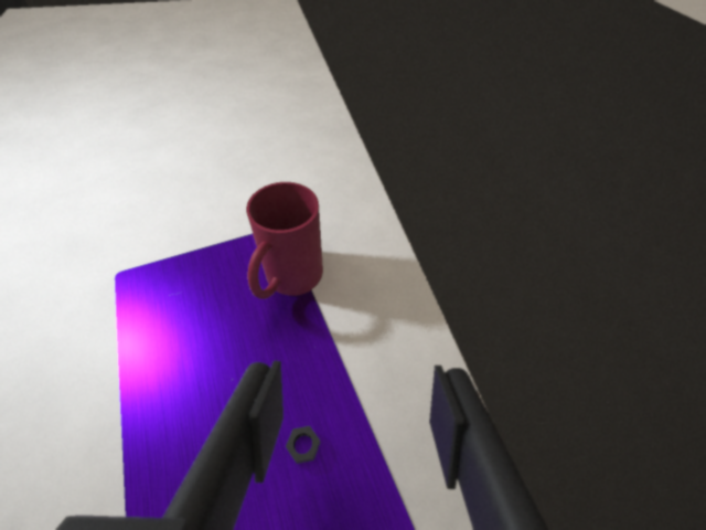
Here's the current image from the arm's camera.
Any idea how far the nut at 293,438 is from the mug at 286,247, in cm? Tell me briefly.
approx 17 cm
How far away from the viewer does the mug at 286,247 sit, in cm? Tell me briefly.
Maybe 33 cm.
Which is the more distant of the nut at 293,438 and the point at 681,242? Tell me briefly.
The more distant is the point at 681,242.
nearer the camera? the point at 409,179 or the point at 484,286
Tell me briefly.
I'd say the point at 484,286.
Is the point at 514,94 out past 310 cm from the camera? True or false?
false
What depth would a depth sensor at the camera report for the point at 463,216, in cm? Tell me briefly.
The camera is 173 cm from the point at 463,216.
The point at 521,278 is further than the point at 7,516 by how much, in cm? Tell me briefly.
It's 124 cm deeper.
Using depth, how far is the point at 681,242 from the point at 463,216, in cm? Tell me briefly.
Somewhere around 106 cm.
